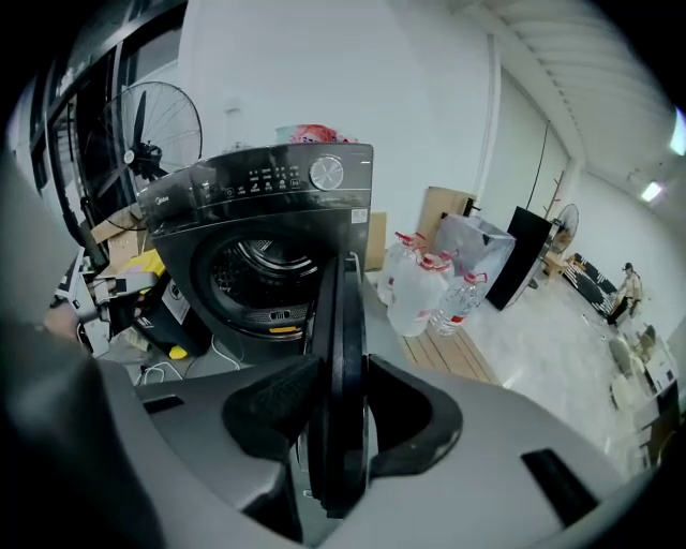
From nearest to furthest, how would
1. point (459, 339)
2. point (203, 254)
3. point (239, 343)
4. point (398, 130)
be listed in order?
1. point (203, 254)
2. point (239, 343)
3. point (398, 130)
4. point (459, 339)

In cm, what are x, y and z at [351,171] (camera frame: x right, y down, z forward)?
(1.4, -21.2, 29.3)

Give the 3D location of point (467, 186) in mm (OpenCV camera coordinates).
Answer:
(1085, -793, 1107)

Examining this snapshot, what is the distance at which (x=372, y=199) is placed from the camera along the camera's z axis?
1.082 m

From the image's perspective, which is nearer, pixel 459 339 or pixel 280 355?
pixel 280 355

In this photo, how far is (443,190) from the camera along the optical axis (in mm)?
1105

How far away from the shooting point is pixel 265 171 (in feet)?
0.840

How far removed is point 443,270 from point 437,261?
0.313 feet

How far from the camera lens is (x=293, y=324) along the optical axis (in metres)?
0.578

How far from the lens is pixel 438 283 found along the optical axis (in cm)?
71.4

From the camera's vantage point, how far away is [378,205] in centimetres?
111.4

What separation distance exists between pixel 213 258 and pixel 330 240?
31.4cm

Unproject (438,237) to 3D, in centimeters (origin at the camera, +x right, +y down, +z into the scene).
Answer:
(84.2, -34.6, 129.8)

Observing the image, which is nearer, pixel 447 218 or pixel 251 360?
pixel 251 360

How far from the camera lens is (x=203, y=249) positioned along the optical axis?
1.055 ft

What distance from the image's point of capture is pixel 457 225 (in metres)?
1.097

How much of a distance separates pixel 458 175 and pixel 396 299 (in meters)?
1.173

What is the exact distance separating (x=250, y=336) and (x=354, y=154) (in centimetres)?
65.2

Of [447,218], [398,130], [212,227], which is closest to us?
[212,227]

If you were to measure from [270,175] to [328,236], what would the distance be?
179mm

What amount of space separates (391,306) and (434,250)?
2.624ft

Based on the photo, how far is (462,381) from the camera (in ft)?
2.523
